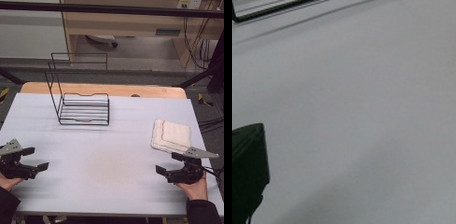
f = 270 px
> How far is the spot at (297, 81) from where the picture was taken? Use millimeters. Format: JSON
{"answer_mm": 197}
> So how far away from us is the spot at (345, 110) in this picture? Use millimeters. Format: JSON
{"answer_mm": 185}
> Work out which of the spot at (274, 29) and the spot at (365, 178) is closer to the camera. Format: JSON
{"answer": "spot at (365, 178)"}
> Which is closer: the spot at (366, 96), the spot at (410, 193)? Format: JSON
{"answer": "spot at (410, 193)"}
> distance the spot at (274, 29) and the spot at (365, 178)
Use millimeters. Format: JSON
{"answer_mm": 152}
